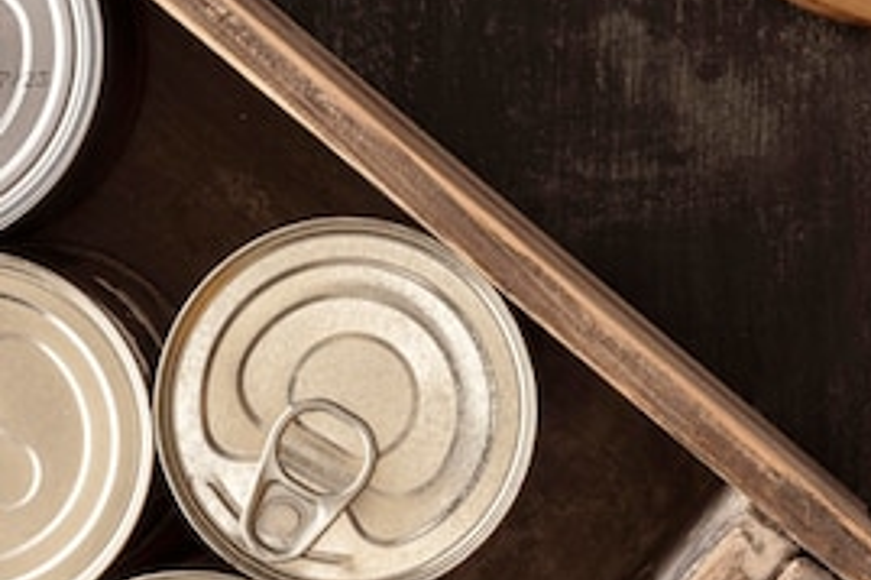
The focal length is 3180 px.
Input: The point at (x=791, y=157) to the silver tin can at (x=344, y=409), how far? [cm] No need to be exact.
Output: 13 cm
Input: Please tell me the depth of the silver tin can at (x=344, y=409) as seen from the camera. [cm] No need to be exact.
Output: 61 cm
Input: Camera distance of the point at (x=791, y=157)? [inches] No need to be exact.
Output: 28 in
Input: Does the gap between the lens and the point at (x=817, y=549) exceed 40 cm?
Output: yes
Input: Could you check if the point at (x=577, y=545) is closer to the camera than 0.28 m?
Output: no
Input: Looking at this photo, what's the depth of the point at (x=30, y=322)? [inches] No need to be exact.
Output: 25 in
